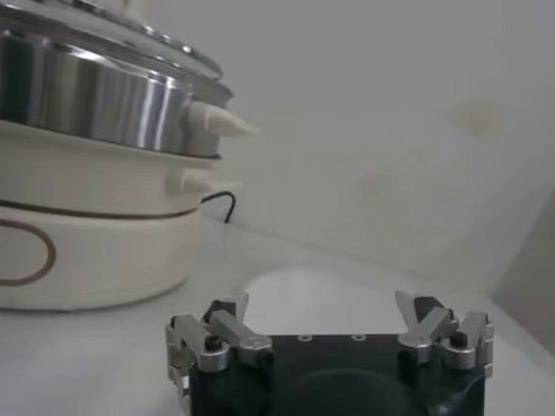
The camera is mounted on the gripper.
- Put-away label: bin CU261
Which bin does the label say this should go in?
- It should go in bin CU261.
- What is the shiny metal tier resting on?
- A cream-coloured tier
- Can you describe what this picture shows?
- A stacked cream and silver cooking appliance stands on a white surface by a pale wall, with a black and metal two-jawed gripper in the foreground.
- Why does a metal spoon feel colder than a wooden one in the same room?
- Metal conducts heat away from your hand faster than wood does.
- What is the depth value of the steamer seen at (x=66, y=103)?
- ~10.9 inches
- Quick sanity check: the plate seen at (x=326, y=296) more than 40 inches out from the camera? Yes or no?
- No
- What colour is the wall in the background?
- Off-white
